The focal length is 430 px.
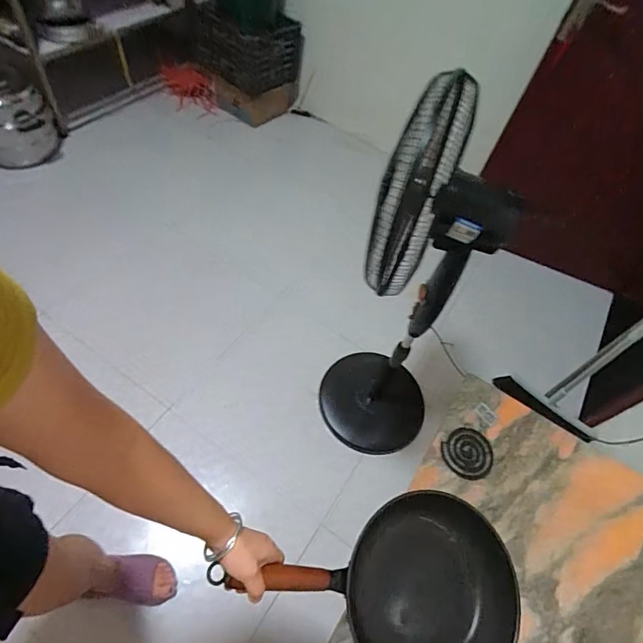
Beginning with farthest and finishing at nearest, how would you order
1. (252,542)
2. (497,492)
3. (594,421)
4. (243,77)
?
(243,77) → (594,421) → (497,492) → (252,542)

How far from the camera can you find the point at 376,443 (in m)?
1.416

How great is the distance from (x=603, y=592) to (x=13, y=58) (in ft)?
9.286

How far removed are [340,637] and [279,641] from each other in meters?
0.480

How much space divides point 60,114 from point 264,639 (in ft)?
7.685

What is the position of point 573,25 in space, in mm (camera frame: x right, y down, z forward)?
(770, -906, 1302)

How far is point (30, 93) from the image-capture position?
6.243 feet

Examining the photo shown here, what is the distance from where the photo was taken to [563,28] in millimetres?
1343

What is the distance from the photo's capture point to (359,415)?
1.475 meters

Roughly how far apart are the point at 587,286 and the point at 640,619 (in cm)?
155.0

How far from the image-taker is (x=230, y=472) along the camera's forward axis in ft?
4.301

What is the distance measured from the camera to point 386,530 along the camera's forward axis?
780mm

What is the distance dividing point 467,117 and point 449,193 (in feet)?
0.506

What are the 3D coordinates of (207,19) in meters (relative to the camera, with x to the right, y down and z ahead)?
(-0.619, -1.647, 2.317)

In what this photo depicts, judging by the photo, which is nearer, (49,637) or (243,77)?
(49,637)

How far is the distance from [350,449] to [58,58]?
221.4 cm

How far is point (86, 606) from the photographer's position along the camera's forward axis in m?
1.105

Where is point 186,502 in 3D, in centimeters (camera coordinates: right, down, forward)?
(-15.3, 20.4, 47.9)

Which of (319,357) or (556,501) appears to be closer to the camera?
(556,501)

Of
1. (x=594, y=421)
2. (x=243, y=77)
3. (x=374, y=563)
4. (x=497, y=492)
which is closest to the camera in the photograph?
(x=374, y=563)

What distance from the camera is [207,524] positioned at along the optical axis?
510 millimetres

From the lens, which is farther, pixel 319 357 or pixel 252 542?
pixel 319 357

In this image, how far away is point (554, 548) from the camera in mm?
840
